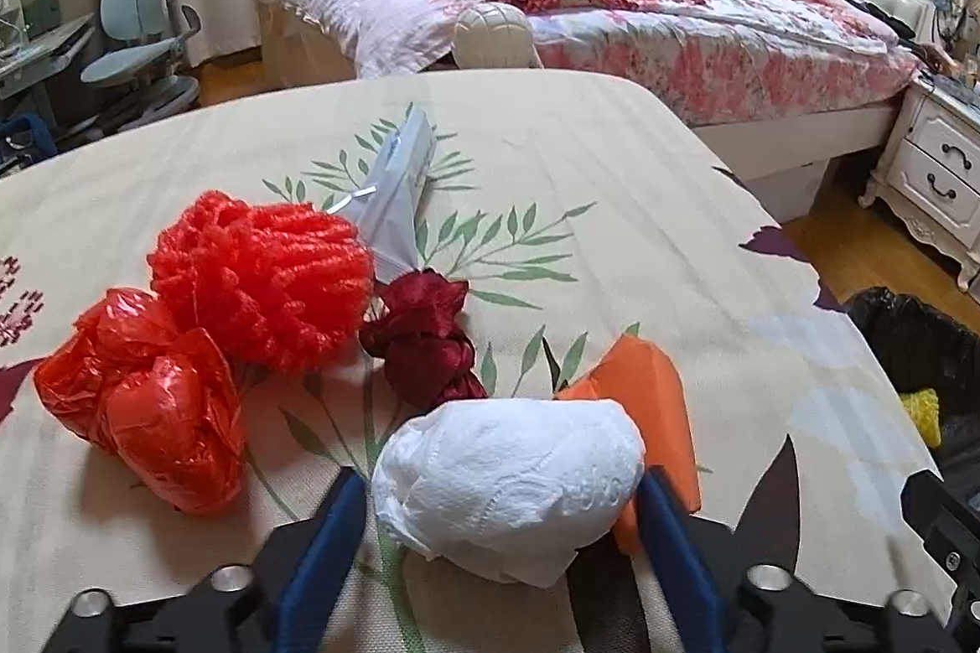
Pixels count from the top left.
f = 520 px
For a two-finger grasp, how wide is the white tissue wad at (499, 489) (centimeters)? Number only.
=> 5.4
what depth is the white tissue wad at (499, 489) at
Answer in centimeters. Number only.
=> 9.3
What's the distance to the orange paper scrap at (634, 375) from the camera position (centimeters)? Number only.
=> 14.1
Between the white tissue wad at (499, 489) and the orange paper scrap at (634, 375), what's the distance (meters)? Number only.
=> 0.063
